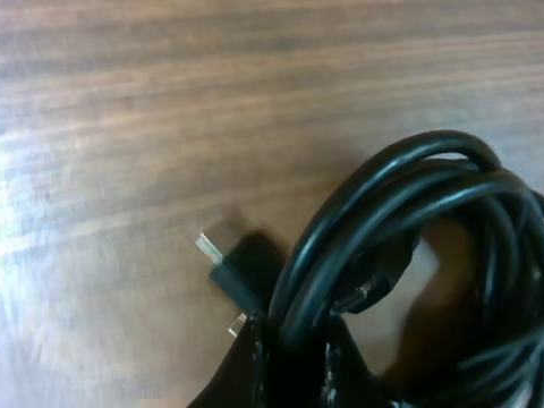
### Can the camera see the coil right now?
Yep

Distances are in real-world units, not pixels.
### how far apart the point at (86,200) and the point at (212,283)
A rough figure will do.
Taking depth into account, the point at (86,200) and the point at (212,283) are 5 centimetres apart.

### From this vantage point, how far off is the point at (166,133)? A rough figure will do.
The point at (166,133) sits 12 centimetres from the camera.

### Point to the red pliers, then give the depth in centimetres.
I can't tell, because I don't see any red pliers.

